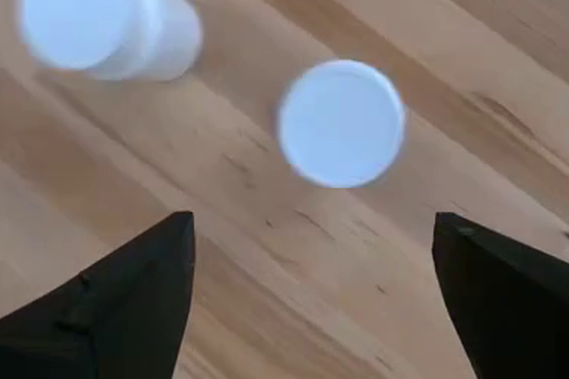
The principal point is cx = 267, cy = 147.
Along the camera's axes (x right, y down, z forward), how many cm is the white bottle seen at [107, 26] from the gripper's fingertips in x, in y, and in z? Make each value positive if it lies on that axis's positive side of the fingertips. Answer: -6.1, -5.4, 3.7
